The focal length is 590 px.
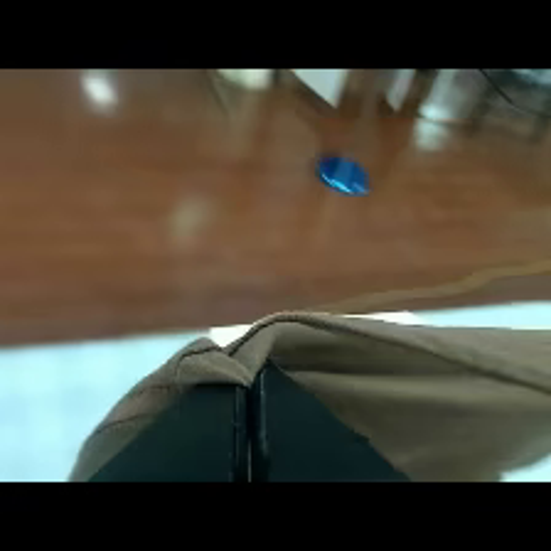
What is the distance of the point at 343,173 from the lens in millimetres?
1171

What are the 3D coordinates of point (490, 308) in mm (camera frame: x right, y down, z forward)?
(397, 40, 1002)

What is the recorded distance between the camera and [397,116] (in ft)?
4.541

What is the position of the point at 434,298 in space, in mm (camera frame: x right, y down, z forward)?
(295, 23, 983)

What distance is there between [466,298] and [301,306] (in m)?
0.306

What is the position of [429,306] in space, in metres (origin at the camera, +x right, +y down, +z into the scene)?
(0.282, 0.035, 0.968)

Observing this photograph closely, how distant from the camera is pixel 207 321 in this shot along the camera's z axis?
2.735 feet

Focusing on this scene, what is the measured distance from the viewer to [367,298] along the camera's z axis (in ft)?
3.097

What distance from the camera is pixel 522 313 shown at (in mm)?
1013

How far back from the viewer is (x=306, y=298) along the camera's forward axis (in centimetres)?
91.1

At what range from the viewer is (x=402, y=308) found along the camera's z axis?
0.949 m

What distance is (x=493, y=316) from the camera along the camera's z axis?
3.249 feet

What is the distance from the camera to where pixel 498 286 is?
1048mm
